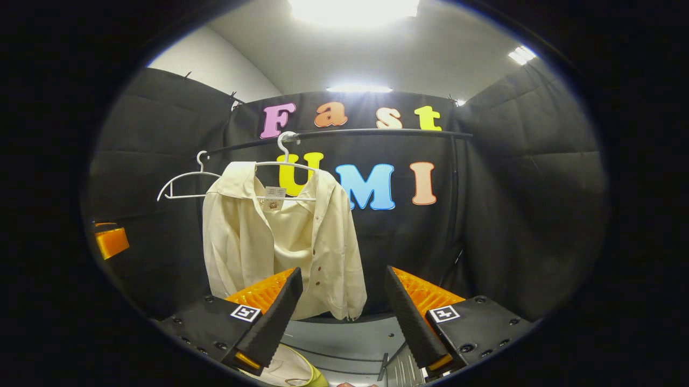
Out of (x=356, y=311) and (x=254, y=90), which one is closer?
(x=356, y=311)

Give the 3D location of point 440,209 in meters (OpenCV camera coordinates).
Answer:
(0.637, 0.092, 1.044)

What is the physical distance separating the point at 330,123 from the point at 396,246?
1.050 meters

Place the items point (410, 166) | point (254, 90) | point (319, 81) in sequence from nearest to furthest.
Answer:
point (410, 166) < point (254, 90) < point (319, 81)

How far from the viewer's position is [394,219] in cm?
105.5

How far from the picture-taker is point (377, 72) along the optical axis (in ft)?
6.150

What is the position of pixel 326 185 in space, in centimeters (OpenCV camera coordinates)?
(-5.2, -3.9, 46.1)

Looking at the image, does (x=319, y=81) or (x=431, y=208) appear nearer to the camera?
(x=431, y=208)

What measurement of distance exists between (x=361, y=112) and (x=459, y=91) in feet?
8.450

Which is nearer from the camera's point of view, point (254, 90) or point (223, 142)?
point (223, 142)

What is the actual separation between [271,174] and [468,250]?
1529 mm

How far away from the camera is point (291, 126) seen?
3.590 ft

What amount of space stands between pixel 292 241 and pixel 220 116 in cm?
136.5

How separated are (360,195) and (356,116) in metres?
0.626

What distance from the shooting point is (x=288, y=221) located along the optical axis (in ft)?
1.501

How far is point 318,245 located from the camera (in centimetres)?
46.1

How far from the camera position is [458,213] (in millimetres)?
1025

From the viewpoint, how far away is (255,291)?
0.094 m

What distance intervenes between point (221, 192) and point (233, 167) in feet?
0.243

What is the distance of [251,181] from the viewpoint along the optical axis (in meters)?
0.343

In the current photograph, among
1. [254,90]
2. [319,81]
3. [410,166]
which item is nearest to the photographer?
[410,166]

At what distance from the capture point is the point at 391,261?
107.4cm

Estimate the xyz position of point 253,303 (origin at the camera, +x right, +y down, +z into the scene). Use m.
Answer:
(-0.058, 0.076, 0.078)
